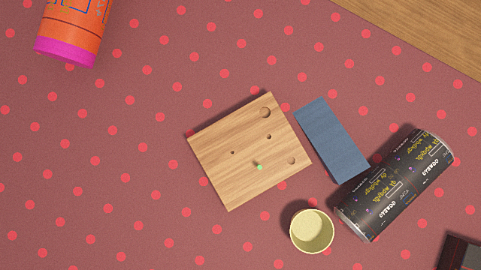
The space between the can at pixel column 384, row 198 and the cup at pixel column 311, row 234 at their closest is 0.009 metres.
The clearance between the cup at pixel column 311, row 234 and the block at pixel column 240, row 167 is 0.038 metres.
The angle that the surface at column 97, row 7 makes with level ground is 60 degrees.
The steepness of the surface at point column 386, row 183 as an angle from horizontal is 29 degrees.
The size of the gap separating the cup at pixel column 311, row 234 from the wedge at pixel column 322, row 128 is 0.035 metres.
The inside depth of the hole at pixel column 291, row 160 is 0.005 metres.
